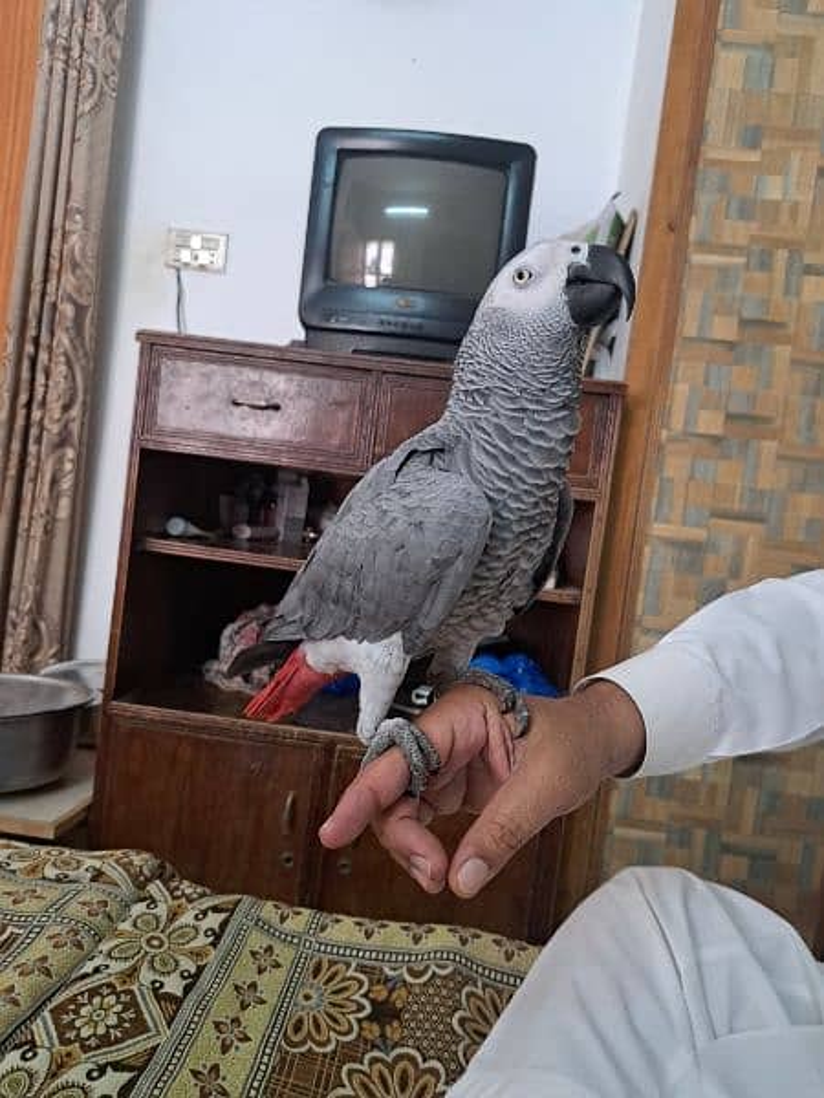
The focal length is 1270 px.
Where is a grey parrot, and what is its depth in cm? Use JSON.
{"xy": [449, 509], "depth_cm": 67.4}
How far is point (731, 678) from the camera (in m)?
0.70
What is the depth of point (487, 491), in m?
0.68
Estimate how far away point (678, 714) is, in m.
0.69
